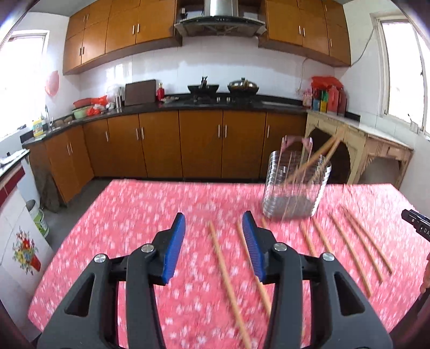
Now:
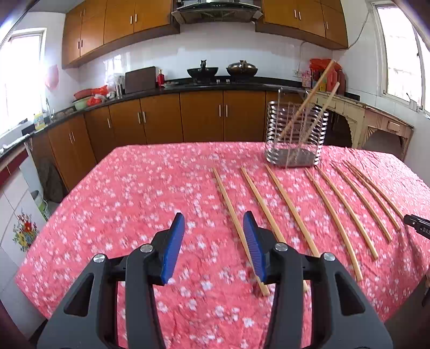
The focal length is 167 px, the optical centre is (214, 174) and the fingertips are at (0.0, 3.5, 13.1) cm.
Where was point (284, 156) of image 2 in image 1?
[281, 207]
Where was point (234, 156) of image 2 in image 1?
[231, 206]
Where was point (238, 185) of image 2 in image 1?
[233, 244]
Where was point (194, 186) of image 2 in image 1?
[191, 243]
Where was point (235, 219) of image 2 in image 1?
[228, 283]
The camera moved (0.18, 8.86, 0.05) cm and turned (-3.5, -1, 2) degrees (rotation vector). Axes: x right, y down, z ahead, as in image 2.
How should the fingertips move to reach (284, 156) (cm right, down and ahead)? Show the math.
Match in image 1: (281, 207)
Lens distortion: too large to triangulate
Depth ≈ 32.4 cm
Right of the camera ≈ 14.6 cm
Down from the camera ≈ -3.7 cm
Offset = (right, down, depth) - fingertips = (14.6, -3.7, 32.4) - (0.0, 3.5, 13.1) = (14.6, -7.2, 19.3) cm
Would closing now pinch that exact spot? no
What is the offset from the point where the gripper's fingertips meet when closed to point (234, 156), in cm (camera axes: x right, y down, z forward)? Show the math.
Match in image 1: (231, 206)
Lens distortion: small
Corrected for the turn = (231, 206) rotated by (3.5, 1, -2) degrees = (235, 195)
Shift in y = 195 - 156 = 39 px
Pixels from centre = 195 - 174 = 21 px
Depth = (focal length · move down - pixels from centre · move ahead) / shift = (167 · 8.86 - 21 · 0.05) / 39 = (1479.62 - 1.05) / 39 = 1478.57 / 39 = 37.9 cm
Right of the camera = (x - centre x) · depth / focal length = (234 - 214) · 37.9 / 167 = 4.5 cm
Down from the camera = (y - centre y) · depth / focal length = (156 - 174) · 37.9 / 167 = -4.1 cm
Offset = (right, down, depth) - fingertips = (4.5, -4.1, 37.9) - (0.0, 3.5, 13.1) = (4.5, -7.6, 24.8) cm
Would closing now pinch that exact spot? no
